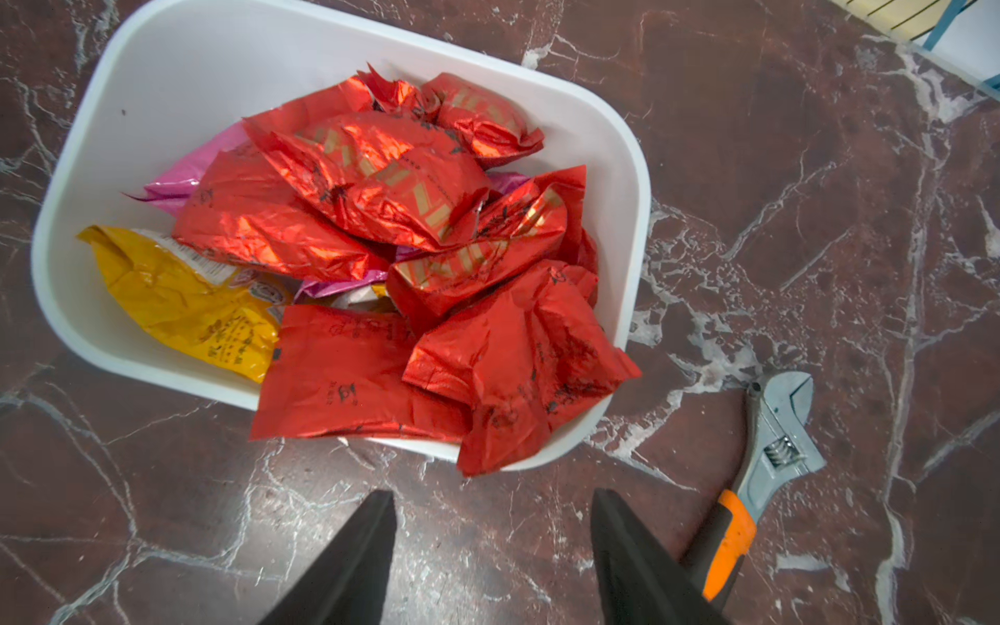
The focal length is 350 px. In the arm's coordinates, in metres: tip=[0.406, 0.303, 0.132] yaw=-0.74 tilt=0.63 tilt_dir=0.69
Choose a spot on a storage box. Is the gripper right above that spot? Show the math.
Storage box: pixel (189, 81)
Where the gripper would land: (485, 479)
Offset right in the image: about -0.146 m
Offset up in the image: about 0.164 m
Image right, in the arm's axes = (cos(yaw), sin(yaw)) = (cos(-0.74), sin(-0.74)) = (0.738, -0.674)
Image up, in the arm's axes = (-sin(yaw), cos(yaw)) = (0.674, 0.738)
Move = offset right * image right + offset up * image up = -0.146 * (0.738, -0.674) + 0.164 * (0.674, 0.738) = (0.003, 0.219) m
Goal = tip + move = (0.406, 0.303) + (0.003, 0.219) = (0.409, 0.522) m
Length of the move = sqrt(0.003^2 + 0.219^2) = 0.219 m
Lined up (within 0.02 m)? 0.219 >= 0.02, so no
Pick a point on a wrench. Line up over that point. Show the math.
Wrench: pixel (769, 449)
Where the gripper would land: (485, 479)
Offset right in the image: about 0.175 m
Offset up in the image: about -0.008 m, ignoring height (the point only appears above the landing spot because of the viewpoint)
Image right, in the arm's axes = (cos(yaw), sin(yaw)) = (cos(-0.74), sin(-0.74)) = (0.738, -0.674)
Image up, in the arm's axes = (-sin(yaw), cos(yaw)) = (0.674, 0.738)
Move = offset right * image right + offset up * image up = 0.175 * (0.738, -0.674) + (-0.008) * (0.674, 0.738) = (0.124, -0.124) m
Goal = tip + move = (0.406, 0.303) + (0.124, -0.124) = (0.530, 0.179) m
Length of the move = sqrt(0.124^2 + (-0.124)^2) = 0.175 m
Lined up before the move (within 0.02 m)? 0.175 >= 0.02, so no
